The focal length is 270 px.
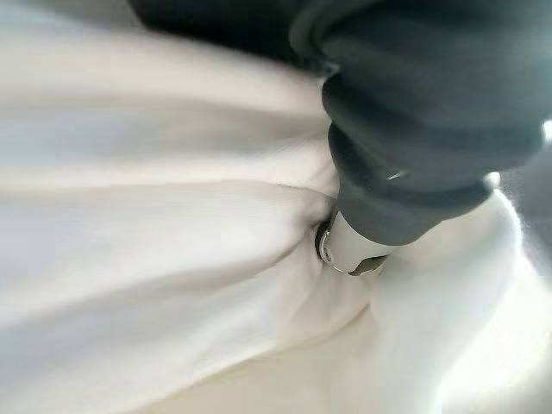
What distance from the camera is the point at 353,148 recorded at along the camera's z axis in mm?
68

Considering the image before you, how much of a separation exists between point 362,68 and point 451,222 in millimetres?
60

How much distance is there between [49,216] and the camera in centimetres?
7.9

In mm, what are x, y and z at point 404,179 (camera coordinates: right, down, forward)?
(28, -10, 64)

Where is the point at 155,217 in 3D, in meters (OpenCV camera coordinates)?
(-0.040, -0.002, 0.084)

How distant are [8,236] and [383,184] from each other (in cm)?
10.3

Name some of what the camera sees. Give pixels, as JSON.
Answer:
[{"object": "white garment", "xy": [172, 260]}]

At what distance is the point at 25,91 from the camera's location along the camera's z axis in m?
0.068

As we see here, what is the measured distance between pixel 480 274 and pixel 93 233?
0.400 feet

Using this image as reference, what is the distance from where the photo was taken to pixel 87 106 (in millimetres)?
75

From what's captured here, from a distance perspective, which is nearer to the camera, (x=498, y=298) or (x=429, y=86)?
(x=429, y=86)

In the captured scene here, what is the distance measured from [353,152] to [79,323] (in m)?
0.101

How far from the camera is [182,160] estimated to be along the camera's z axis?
81 millimetres

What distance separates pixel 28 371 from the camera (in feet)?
0.273

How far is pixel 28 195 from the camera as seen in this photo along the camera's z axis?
76mm

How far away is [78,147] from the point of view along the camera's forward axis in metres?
0.076

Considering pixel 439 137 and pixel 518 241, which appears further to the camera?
pixel 518 241
